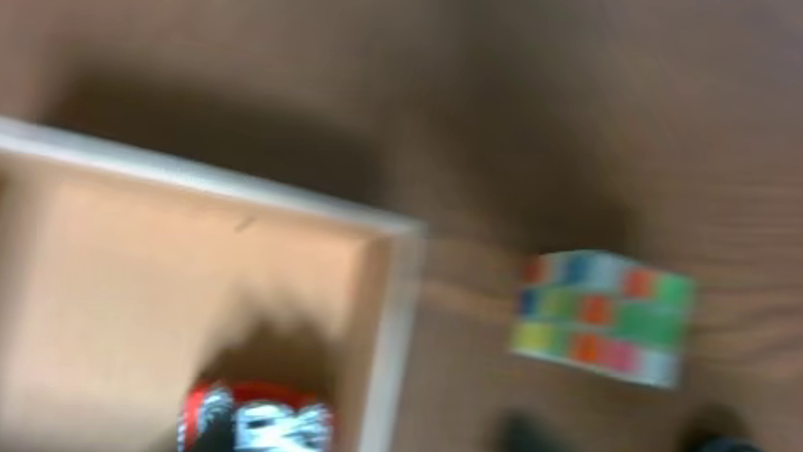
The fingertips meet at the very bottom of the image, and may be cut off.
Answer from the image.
In this image, the depth of the multicoloured puzzle cube at (606, 306) is roughly 279 mm.
The depth of the car at (280, 417) is 269 mm.
The left/right displacement of the car at (280, 417) relative to the tool tip is 42 mm to the left.
With respect to the gripper tips, the lateral displacement of the multicoloured puzzle cube at (606, 306) is 117 mm to the right.
